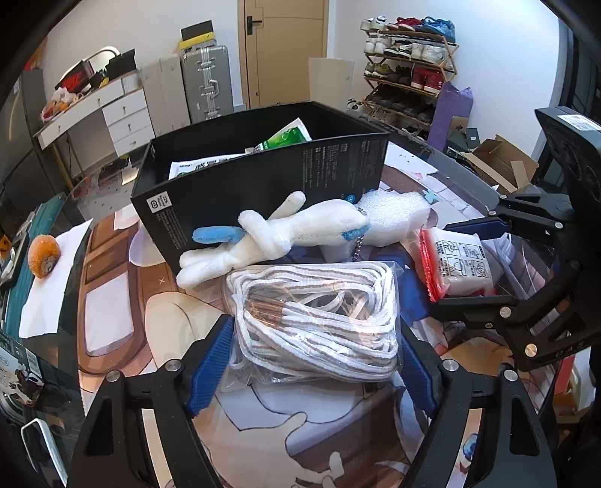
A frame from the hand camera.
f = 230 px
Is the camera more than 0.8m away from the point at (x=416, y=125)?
Yes
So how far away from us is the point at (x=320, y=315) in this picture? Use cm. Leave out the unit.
10.5
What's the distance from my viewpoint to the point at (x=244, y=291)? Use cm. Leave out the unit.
11.6
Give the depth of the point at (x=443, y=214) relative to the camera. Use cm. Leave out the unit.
20.5
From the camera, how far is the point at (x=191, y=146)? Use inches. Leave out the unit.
7.2
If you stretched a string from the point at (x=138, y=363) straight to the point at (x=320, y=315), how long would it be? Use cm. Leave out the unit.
12.2
